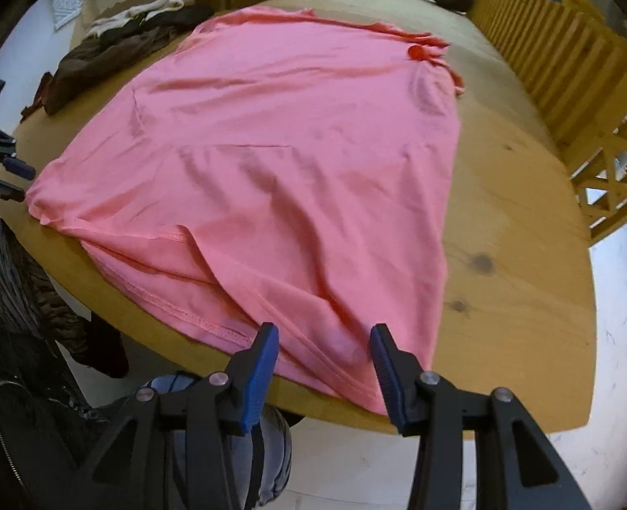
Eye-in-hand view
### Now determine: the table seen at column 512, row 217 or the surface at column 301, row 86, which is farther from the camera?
surface at column 301, row 86

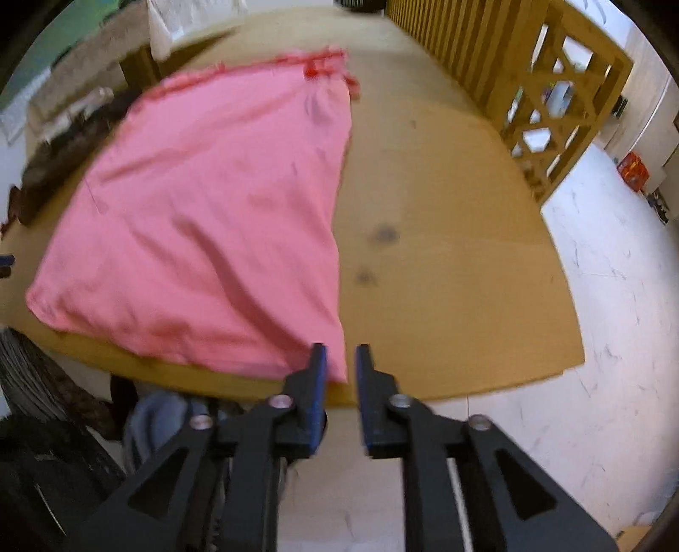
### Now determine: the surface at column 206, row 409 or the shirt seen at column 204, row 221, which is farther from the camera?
shirt seen at column 204, row 221

